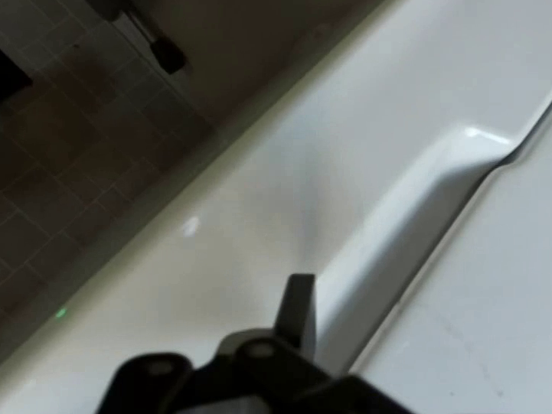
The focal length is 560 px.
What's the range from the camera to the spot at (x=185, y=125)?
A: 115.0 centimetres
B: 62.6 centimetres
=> A
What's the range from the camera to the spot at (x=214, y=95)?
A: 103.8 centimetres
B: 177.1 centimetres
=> A
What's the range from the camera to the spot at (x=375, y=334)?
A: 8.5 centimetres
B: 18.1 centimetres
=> B
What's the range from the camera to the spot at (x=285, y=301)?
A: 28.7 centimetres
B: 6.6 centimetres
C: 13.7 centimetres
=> C
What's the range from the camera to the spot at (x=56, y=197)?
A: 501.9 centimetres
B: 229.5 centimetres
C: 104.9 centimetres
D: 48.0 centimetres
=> C
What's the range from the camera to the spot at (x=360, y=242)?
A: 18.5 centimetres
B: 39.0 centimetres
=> A
